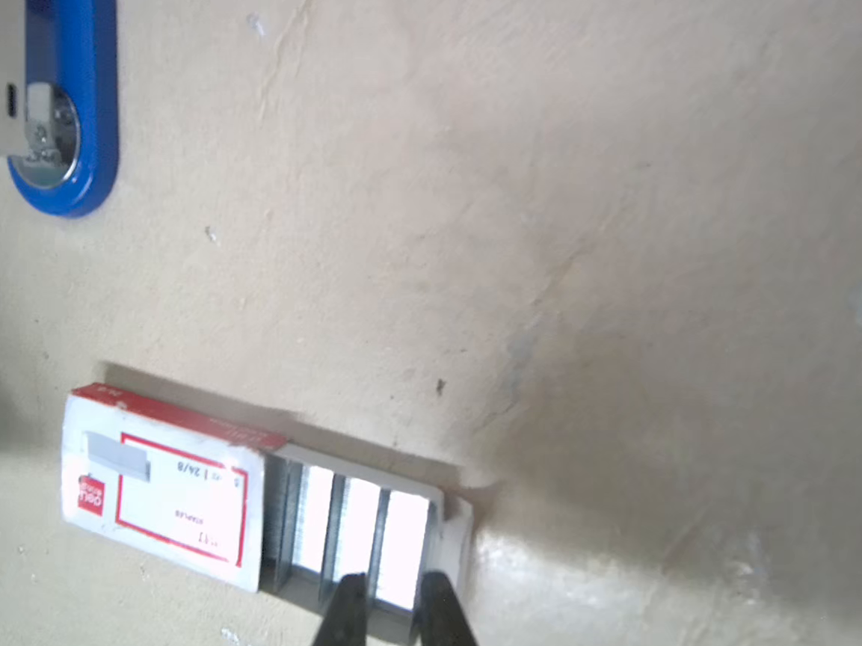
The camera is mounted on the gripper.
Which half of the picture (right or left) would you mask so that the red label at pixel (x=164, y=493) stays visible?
Right
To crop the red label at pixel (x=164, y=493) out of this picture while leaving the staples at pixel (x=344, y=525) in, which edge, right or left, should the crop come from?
Left
